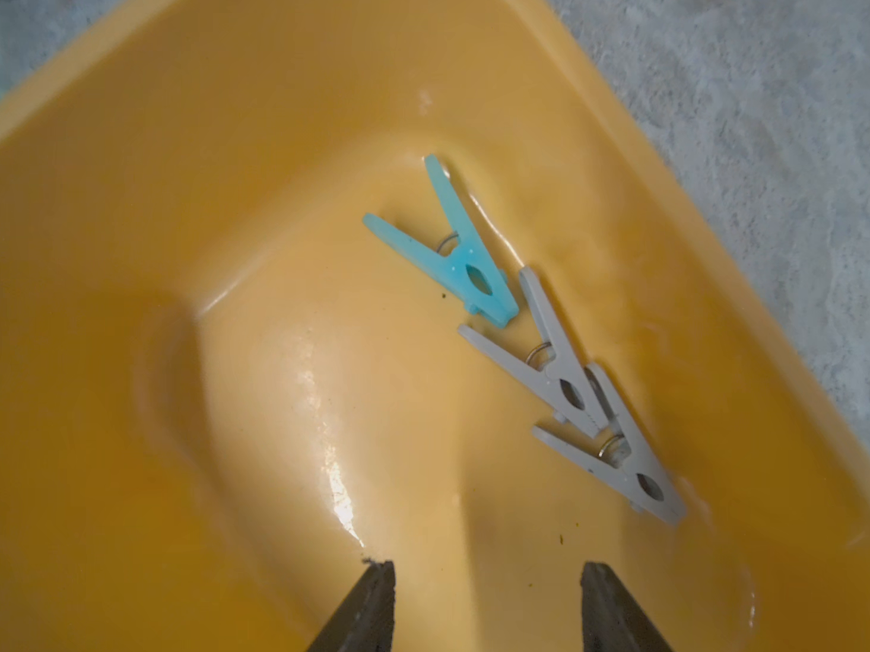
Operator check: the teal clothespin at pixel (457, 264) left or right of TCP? left
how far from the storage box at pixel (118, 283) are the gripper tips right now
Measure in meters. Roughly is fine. 0.13 m
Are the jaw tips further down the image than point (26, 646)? no
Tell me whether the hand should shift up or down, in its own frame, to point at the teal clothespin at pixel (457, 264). up
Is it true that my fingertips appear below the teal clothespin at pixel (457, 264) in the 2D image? yes
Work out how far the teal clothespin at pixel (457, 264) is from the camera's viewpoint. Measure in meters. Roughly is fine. 0.13 m
